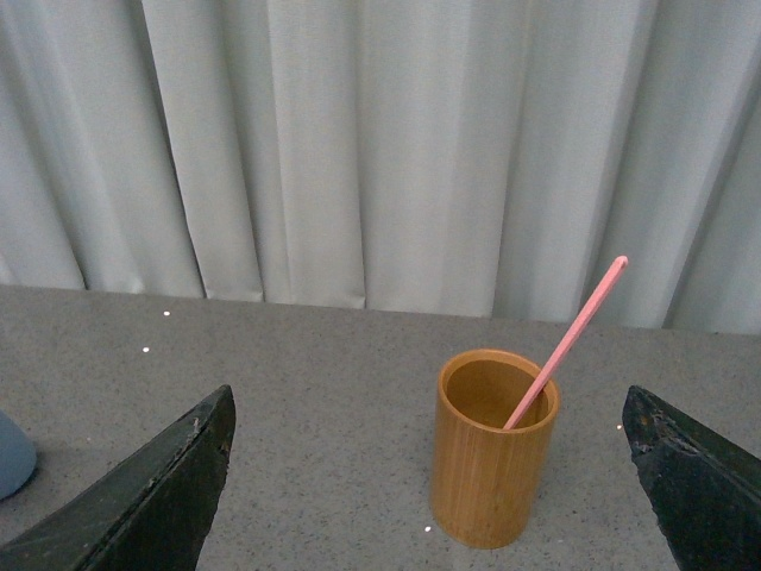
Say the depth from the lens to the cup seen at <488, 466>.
I'd estimate 31.0 cm.
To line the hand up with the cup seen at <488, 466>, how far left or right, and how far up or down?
6.2 cm to the right and 18.6 cm down.
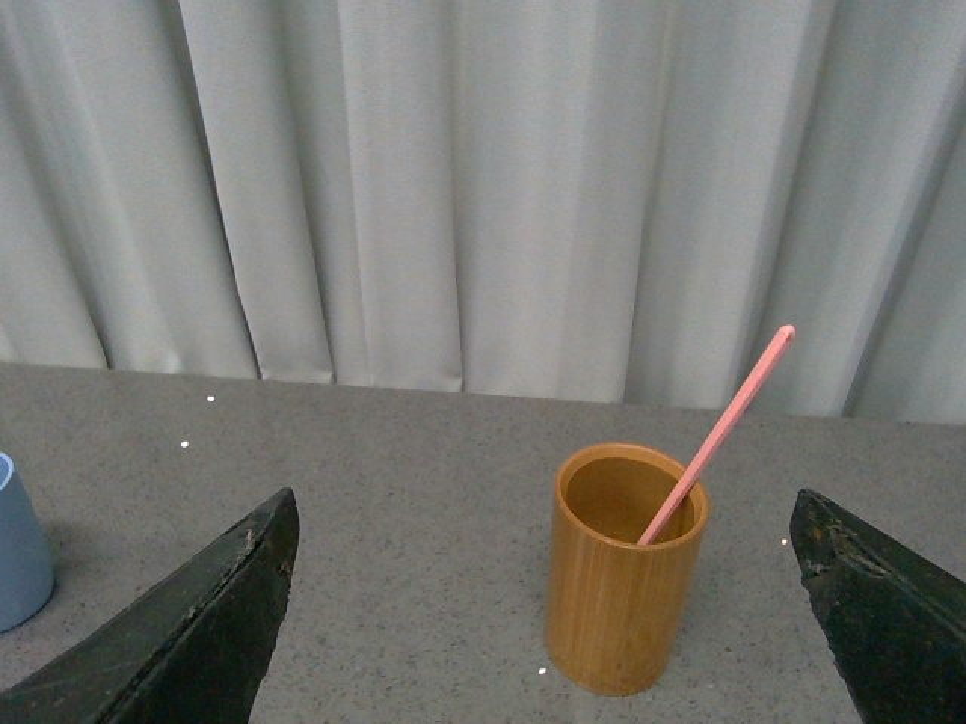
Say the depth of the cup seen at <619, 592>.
I'd estimate 31.0 cm.
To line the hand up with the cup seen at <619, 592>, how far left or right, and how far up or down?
6.2 cm to the right and 18.6 cm down.
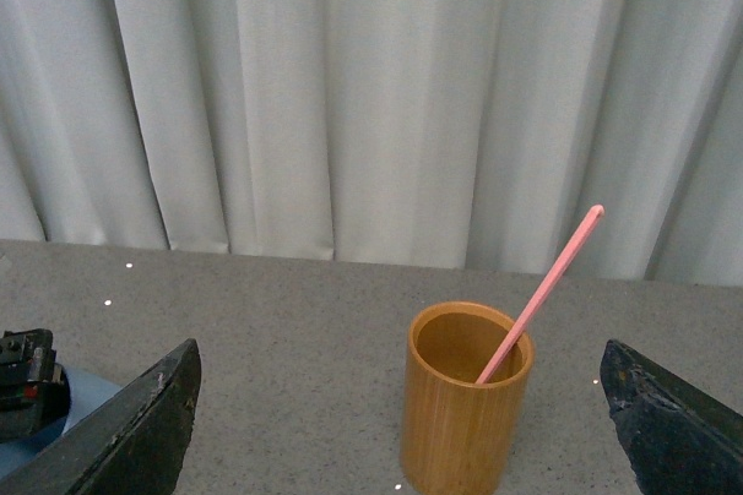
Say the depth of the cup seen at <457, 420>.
I'd estimate 31.0 cm.
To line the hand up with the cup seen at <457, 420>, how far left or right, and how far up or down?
5.9 cm to the right and 18.4 cm down.
